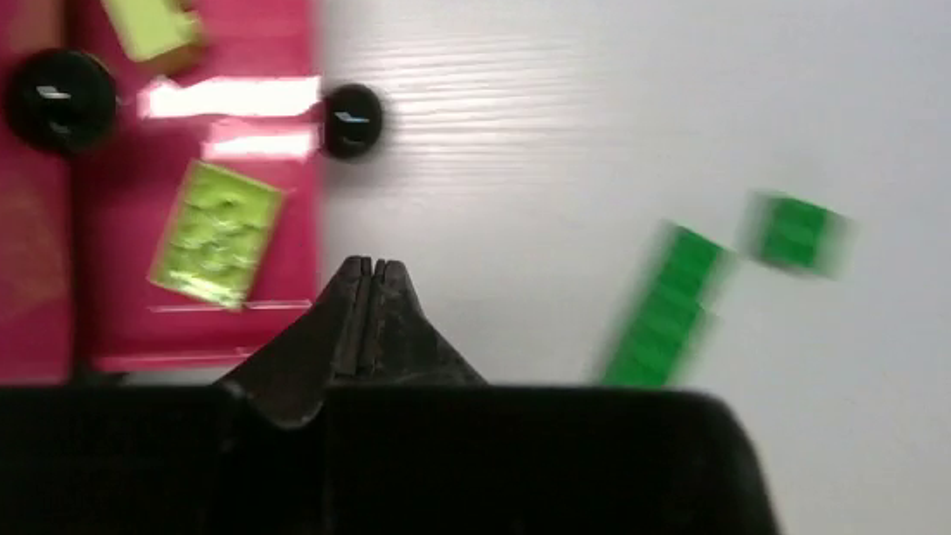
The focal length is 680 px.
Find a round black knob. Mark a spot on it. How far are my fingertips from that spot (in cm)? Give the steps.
Where the fingertips would meet: at (374, 274), depth ~ 14.9 cm
Round black knob: at (61, 92), depth ~ 17.7 cm
Ahead = object depth - fingertip depth = 17.7 - 14.9 = 2.8 cm
Right of the fingertips ~ -8.4 cm
Down from the fingertips ~ -4.5 cm
Straight-line distance = sqrt(ahead**2 + right**2 + down**2) = sqrt(2.8**2 + (-8.4)**2 + (-4.5)**2) = 9.9 cm
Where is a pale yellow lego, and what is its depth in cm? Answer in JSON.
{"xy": [161, 35], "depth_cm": 23.6}
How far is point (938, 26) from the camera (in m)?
0.346
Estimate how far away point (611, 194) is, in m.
0.341
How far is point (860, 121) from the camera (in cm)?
34.5
